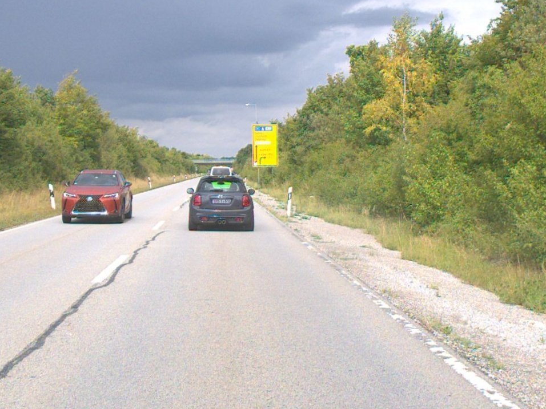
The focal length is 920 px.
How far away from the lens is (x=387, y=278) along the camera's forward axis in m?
14.2

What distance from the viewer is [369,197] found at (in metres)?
32.4

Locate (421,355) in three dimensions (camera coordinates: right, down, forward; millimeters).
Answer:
(1223, 1185, 7728)

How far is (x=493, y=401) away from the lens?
20.5 ft

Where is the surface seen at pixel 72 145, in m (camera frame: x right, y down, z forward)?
(-14.11, -3.98, 64.39)

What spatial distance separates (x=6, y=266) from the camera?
1443 cm

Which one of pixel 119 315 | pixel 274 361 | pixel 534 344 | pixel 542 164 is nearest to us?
pixel 274 361

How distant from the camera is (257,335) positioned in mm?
8581

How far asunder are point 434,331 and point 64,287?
516 centimetres

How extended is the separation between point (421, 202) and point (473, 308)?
13302 millimetres

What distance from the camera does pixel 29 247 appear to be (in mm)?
17948

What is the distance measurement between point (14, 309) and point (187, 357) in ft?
10.7

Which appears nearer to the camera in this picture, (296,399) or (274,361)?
(296,399)

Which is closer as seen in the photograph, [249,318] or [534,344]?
[534,344]

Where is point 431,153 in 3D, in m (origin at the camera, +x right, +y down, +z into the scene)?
(4.25, -1.31, 24.96)

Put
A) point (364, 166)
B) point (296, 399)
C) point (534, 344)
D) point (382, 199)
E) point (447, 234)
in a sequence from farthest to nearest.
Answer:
point (364, 166), point (382, 199), point (447, 234), point (534, 344), point (296, 399)

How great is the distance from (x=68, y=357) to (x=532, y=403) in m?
3.58

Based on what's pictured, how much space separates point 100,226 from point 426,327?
1702 cm

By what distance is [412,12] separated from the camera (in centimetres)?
3707

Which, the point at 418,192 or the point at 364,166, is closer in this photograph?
the point at 418,192

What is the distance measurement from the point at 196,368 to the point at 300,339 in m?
1.54

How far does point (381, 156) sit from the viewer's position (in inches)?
1386

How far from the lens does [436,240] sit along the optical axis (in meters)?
21.1
